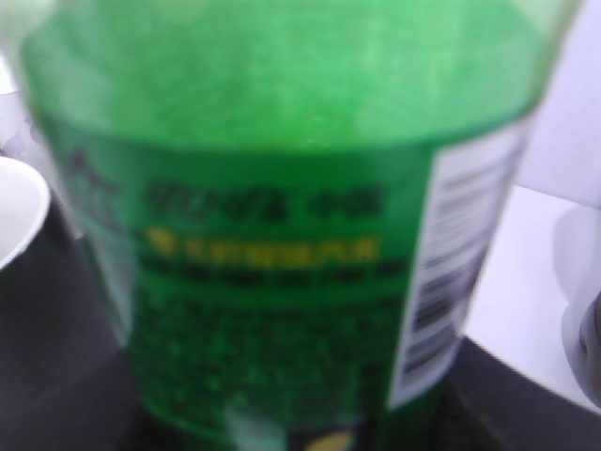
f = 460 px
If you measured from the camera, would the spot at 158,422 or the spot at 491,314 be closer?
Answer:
the spot at 158,422
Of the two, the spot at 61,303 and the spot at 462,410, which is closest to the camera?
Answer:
the spot at 462,410
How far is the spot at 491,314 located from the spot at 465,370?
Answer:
roughly 15.8 cm
